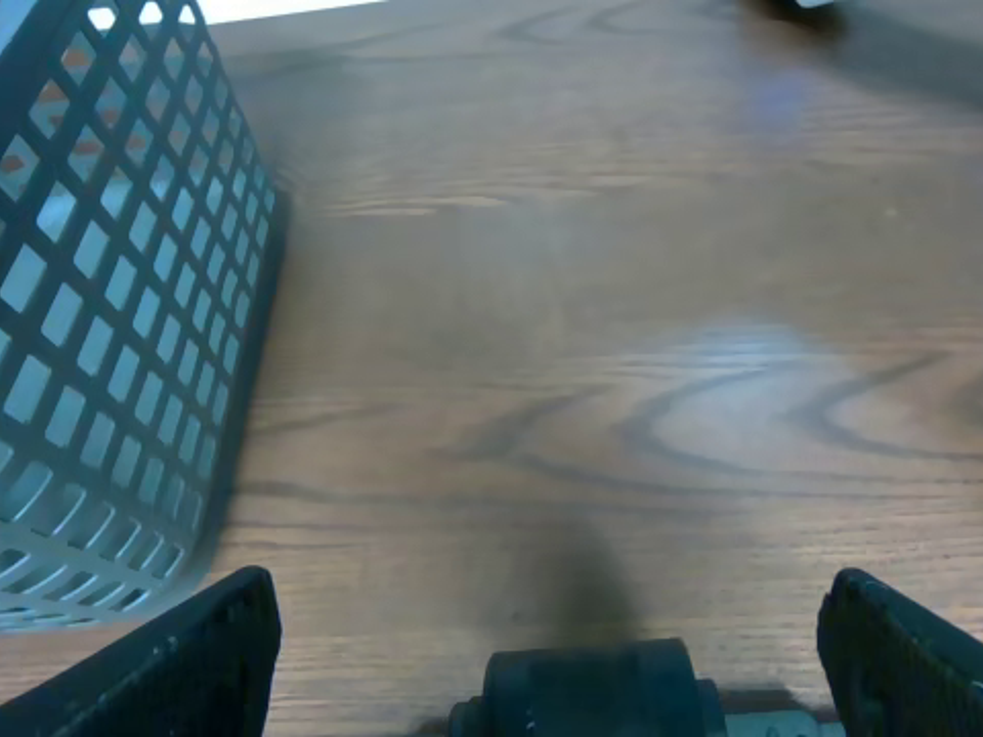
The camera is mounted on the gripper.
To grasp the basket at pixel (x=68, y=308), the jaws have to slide left.
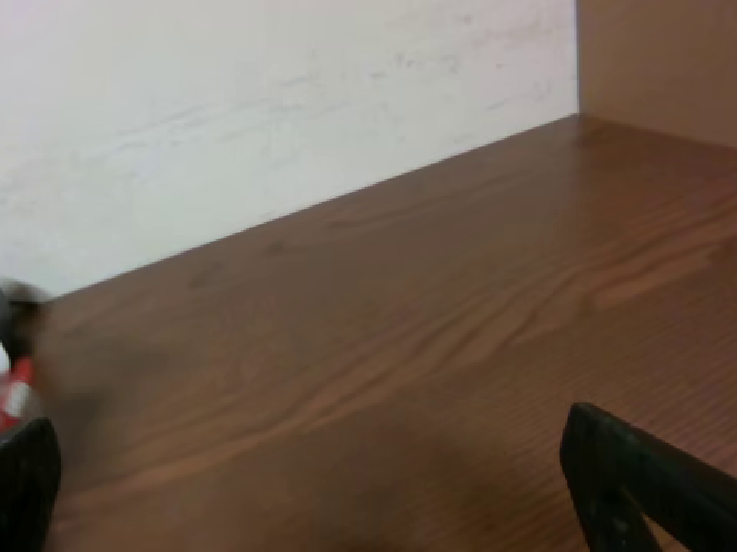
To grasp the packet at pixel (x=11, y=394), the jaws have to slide left.
